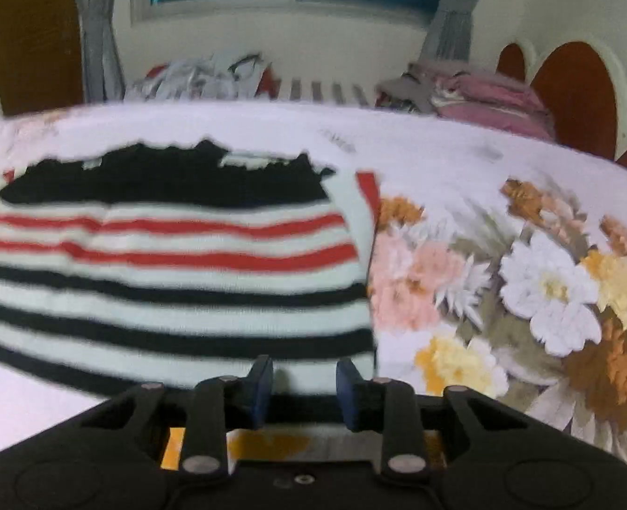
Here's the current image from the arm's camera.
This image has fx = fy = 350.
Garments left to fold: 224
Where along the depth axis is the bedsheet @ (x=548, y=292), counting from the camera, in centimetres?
25.7 cm
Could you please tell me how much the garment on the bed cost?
I'm sorry, but I can't tell the garment's price from a photo.
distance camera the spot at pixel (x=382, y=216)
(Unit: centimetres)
31.6 cm
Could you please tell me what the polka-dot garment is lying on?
The garment is actually striped rather than polka-dot, and it is lying on a floral bedsheet.
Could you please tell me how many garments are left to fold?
There are 224 garments left to fold.
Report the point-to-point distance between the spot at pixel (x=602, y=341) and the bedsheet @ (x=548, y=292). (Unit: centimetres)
7.0 cm
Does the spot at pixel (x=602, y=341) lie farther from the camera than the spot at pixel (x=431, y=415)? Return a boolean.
true
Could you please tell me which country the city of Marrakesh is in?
Morocco
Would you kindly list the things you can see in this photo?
Striped garment, floral bedsheet, curtains, folded fabrics, black gripper
